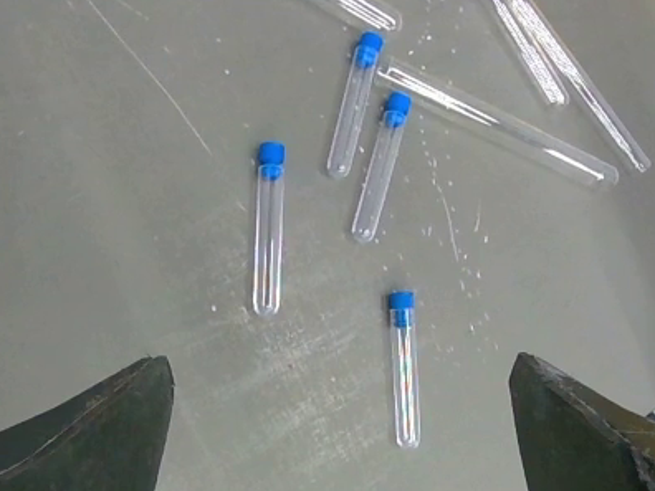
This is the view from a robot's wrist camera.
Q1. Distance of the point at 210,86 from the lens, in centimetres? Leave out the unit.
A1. 33.4

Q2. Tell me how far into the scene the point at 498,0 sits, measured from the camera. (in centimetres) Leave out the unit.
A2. 42.1

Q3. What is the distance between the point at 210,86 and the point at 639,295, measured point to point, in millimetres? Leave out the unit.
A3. 310

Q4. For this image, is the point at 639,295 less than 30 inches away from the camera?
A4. yes

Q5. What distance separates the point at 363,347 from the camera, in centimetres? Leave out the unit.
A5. 34.5

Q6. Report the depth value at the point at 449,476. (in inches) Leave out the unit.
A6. 14.0

